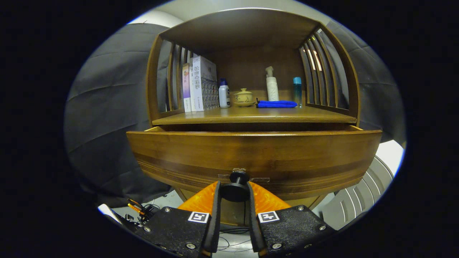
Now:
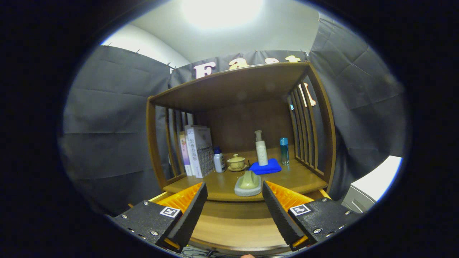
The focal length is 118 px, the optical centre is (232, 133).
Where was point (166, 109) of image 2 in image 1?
[174, 44]
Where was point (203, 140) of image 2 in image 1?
[208, 72]
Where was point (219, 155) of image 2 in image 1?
[225, 87]
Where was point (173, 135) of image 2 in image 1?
[176, 66]
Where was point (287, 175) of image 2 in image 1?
[304, 111]
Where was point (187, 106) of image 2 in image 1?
[194, 45]
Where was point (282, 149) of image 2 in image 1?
[295, 89]
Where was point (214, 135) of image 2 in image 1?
[220, 74]
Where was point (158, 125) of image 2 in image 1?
[158, 76]
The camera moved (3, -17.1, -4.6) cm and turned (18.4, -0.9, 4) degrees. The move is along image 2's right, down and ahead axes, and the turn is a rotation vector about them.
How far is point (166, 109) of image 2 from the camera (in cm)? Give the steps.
Match in image 1: (174, 44)
Lens distortion: too large to triangulate
Depth ≈ 45.0 cm
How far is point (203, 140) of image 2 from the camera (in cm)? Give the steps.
Match in image 1: (208, 72)
Lens distortion: too large to triangulate
Depth ≈ 53.5 cm
